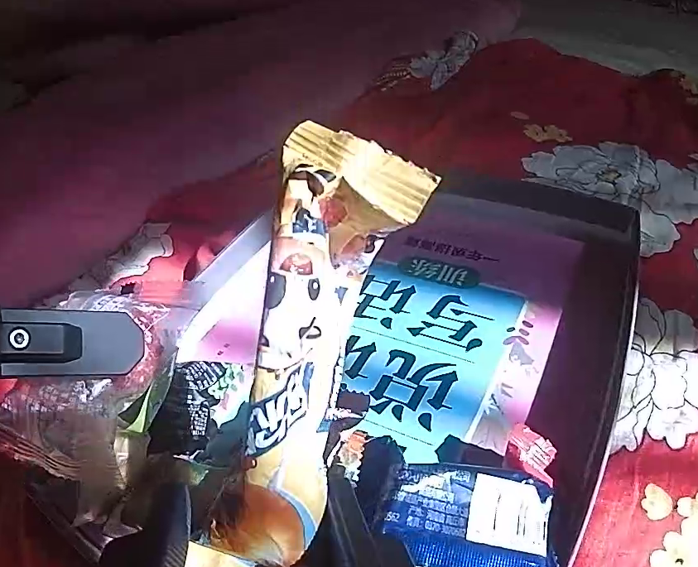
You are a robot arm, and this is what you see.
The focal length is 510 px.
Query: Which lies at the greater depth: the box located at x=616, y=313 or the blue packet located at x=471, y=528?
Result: box
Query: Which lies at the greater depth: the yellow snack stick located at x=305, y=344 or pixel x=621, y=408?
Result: pixel x=621, y=408
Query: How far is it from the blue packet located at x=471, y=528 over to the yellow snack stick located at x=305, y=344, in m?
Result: 0.078
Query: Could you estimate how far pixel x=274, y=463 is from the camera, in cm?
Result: 9.0
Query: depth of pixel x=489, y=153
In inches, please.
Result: 15.7
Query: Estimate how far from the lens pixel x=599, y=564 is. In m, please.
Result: 0.153
